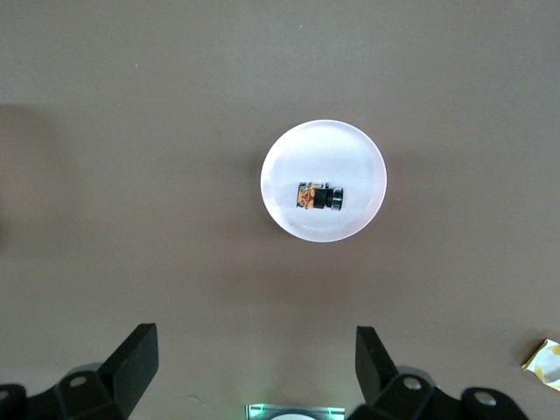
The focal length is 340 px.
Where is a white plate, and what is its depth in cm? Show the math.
Position in the image: (321, 150)
Opposite edges: (261, 181), (386, 181)
Span in the image = 386 − 261 = 125 px
Actual span ≈ 18.5 cm
Distance from the camera = focal length × actual span / span in the image = 340 × 18.5 / 125 = 50.3 cm
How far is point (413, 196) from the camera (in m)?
0.52
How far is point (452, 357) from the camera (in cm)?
60.4
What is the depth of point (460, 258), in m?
0.54
